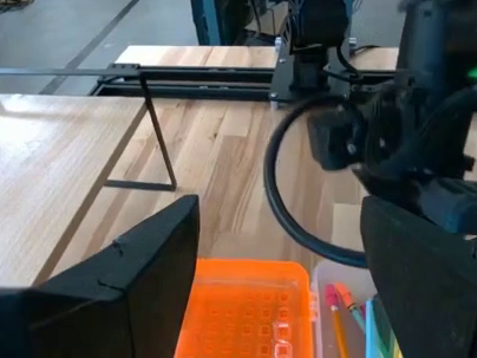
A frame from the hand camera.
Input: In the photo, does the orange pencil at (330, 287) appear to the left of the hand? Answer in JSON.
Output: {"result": false}
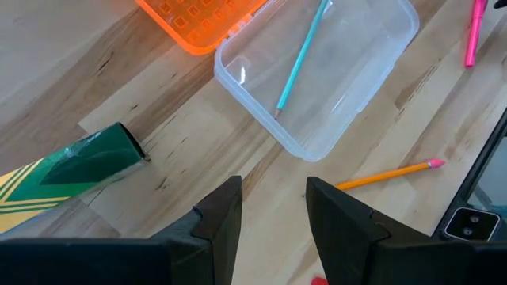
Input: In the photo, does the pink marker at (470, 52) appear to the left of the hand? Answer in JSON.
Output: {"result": false}
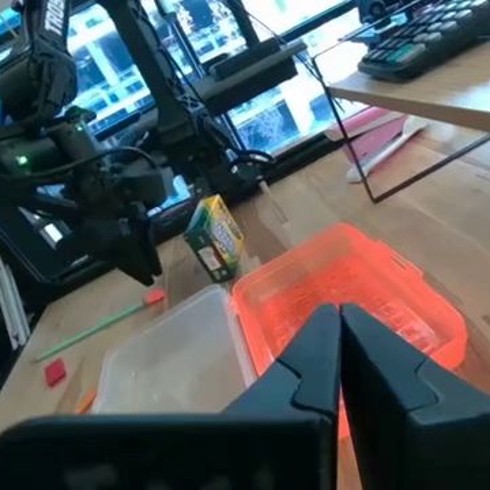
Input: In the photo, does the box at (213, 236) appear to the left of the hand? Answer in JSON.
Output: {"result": true}
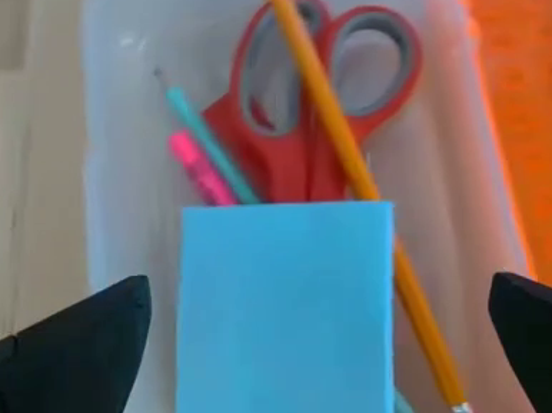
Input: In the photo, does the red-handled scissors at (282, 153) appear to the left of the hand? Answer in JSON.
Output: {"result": true}
